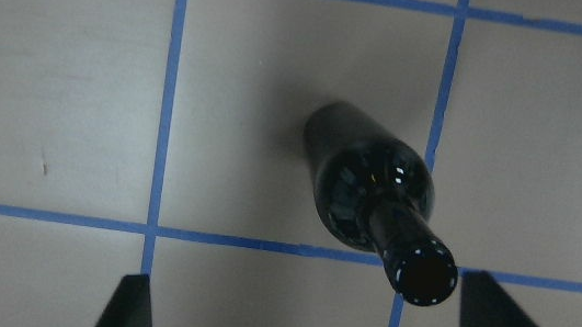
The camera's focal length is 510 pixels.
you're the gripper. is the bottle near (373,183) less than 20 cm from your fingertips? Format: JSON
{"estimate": true}
